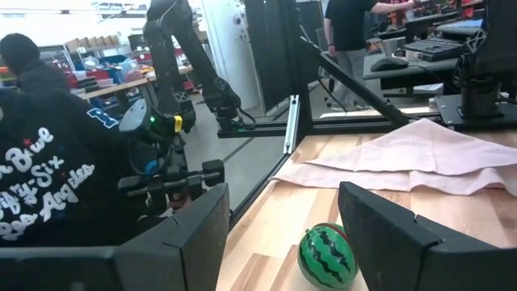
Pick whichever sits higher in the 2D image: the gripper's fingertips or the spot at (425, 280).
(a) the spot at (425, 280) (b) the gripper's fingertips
(b) the gripper's fingertips
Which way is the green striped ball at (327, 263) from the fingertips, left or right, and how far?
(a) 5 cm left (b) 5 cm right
(b) 5 cm right
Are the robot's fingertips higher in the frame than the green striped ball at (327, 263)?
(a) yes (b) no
(a) yes
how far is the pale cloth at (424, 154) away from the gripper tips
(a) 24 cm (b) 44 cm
(b) 44 cm
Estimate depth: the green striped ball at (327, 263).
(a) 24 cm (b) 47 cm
(a) 24 cm
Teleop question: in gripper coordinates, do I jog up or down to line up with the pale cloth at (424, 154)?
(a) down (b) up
(a) down
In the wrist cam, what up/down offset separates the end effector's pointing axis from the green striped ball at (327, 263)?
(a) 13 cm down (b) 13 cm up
(a) 13 cm down
